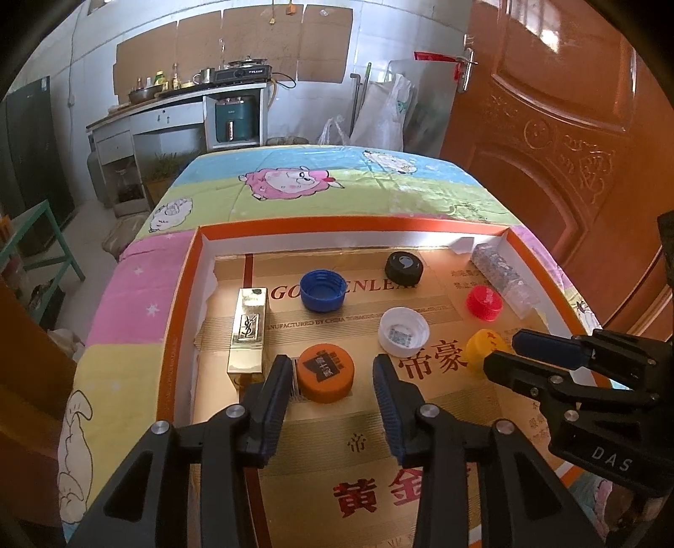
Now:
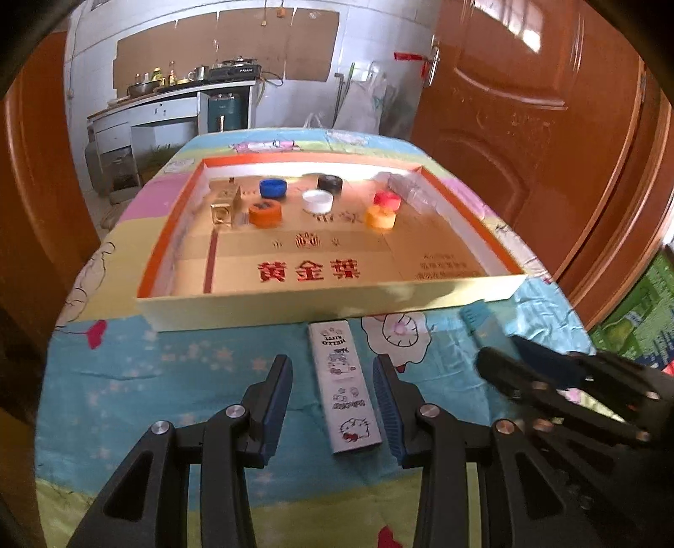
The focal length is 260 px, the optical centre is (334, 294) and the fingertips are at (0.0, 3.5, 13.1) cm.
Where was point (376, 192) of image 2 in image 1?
[467, 286]
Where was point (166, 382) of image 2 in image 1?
out of view
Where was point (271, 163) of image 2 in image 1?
[310, 233]
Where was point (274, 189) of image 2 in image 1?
[326, 301]
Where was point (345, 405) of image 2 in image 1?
out of view
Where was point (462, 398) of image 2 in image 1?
out of view
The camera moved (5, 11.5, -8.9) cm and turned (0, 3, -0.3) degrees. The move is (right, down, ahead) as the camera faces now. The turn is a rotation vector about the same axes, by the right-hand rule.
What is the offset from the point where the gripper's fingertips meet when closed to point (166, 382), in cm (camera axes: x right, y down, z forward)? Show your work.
Match in image 1: out of view, so can't triangulate
Estimated depth ≈ 12.0 cm
Right of the camera ≈ -9.7 cm
Down from the camera ≈ 5.0 cm
Offset = (right, down, depth) - fingertips = (-9.7, 5.0, 12.0) - (0.0, 3.5, 13.1) = (-9.7, 1.5, -1.1) cm
Between the fingers? no
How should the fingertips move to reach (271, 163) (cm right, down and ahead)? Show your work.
Match in image 1: (310, 233)
Lens distortion: too large to triangulate
Estimated depth ≈ 28.5 cm
Right of the camera ≈ -7.8 cm
Down from the camera ≈ -16.3 cm
Offset = (right, down, depth) - fingertips = (-7.8, -16.3, 28.5) - (0.0, 3.5, 13.1) = (-7.8, -19.8, 15.4) cm
Between the fingers? no
